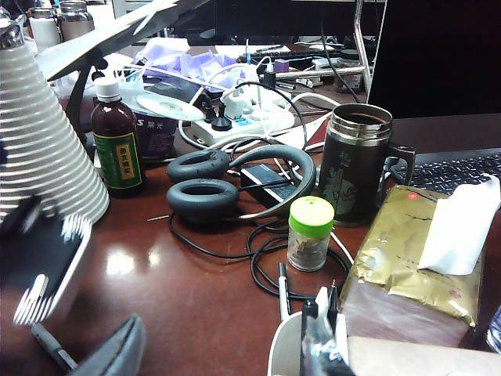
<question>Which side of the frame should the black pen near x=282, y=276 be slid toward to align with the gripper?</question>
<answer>left</answer>
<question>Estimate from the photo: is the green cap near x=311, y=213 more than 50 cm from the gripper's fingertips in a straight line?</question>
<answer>no</answer>
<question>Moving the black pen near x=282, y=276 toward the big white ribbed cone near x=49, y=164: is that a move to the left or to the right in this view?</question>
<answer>left</answer>
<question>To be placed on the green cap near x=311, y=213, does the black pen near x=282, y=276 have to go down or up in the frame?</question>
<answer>up</answer>
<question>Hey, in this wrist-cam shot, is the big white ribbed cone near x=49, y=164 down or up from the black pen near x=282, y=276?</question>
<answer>up</answer>
